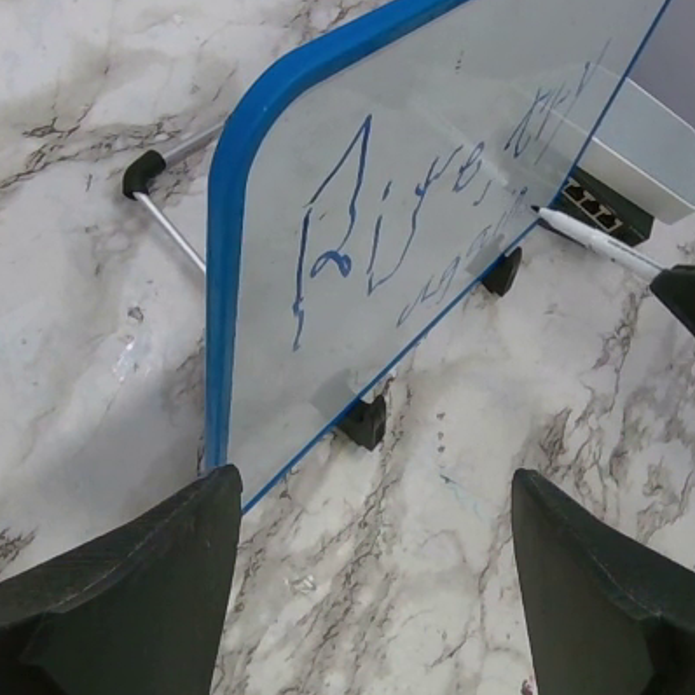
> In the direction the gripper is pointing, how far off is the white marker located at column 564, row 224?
20.5 cm from the fingertips.
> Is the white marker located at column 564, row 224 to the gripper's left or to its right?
Going by the photo, right.
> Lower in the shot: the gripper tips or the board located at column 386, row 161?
In the shot, the gripper tips appear lower than the board located at column 386, row 161.
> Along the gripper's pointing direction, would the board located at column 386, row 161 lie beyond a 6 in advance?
No.
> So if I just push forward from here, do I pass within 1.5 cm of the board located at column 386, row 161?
No.
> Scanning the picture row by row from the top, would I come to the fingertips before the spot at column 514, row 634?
Yes.
